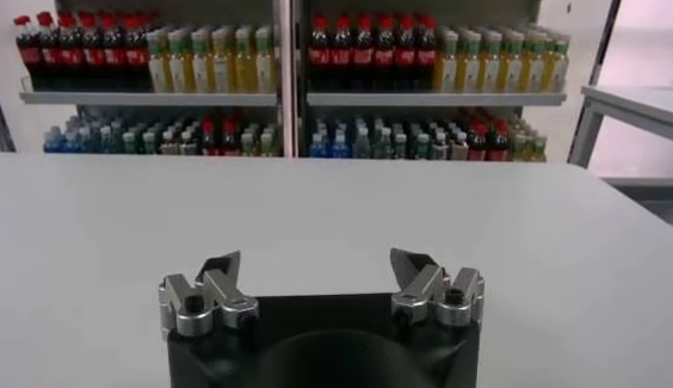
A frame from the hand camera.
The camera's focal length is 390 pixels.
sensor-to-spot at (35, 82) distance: 1.3 metres
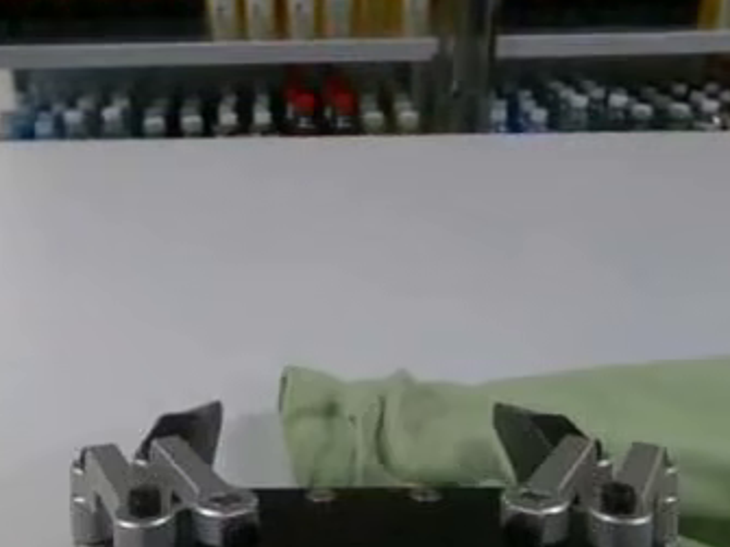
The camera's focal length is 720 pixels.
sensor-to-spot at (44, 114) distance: 1.4 metres
